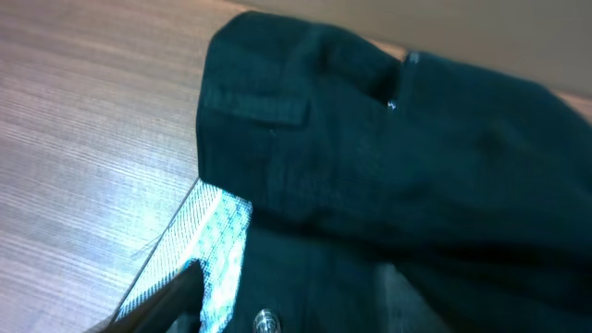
The distance between the lens and the black cloth at pixel 437,185 is 0.16 meters.
The lateral shift required before the jaws line up with the black cloth at pixel 437,185 is 0.08 meters right.
